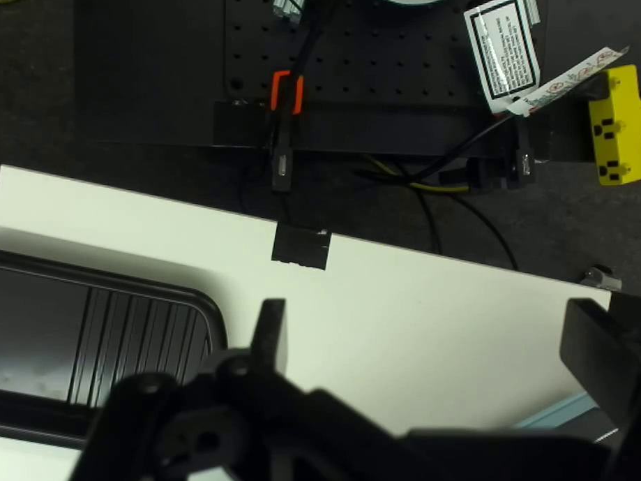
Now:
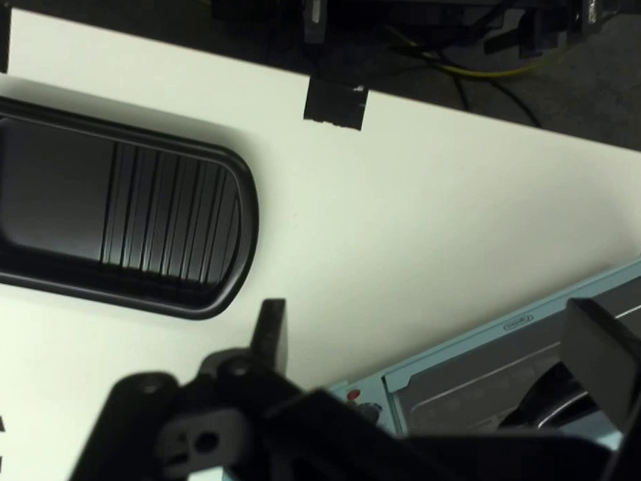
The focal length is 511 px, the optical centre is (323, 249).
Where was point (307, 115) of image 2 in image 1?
[274, 257]
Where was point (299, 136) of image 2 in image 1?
[267, 276]
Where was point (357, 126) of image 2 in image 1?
[322, 266]
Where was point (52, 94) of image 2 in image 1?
[32, 242]
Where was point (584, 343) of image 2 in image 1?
on the gripper
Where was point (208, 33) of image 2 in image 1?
[185, 156]
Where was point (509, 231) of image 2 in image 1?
[470, 361]
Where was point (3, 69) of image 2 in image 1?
out of view
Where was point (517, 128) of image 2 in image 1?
[470, 266]
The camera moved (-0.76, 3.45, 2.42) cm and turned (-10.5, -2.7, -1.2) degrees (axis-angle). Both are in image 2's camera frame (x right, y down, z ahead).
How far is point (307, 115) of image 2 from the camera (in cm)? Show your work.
Match in image 1: (274, 257)
Lens distortion: small
Corrected for the turn = (274, 257) rotated by (10.5, 2.7, 1.2) degrees = (299, 162)
Shift in y = 162 - 115 = 47 px
Pixels from centre = 162 - 249 = -87 px
Depth = (focal length * move down - pixels from centre * move ahead) / shift = (511 * 3.45 - (-87) * 2.42) / 47 = (1762.95 - (-210.54)) / 47 = 1973.49 / 47 = 42.0 cm
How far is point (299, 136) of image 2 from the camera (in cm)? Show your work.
Match in image 1: (267, 276)
Lens distortion: small
Corrected for the turn = (267, 276) rotated by (10.5, 2.7, 1.2) degrees = (291, 181)
Shift in y = 181 - 136 = 45 px
Pixels from centre = 181 - 249 = -68 px
Depth = (focal length * move down - pixels from centre * move ahead) / shift = (511 * 3.45 - (-68) * 2.42) / 45 = (1762.95 - (-164.56)) / 45 = 1927.51 / 45 = 42.8 cm
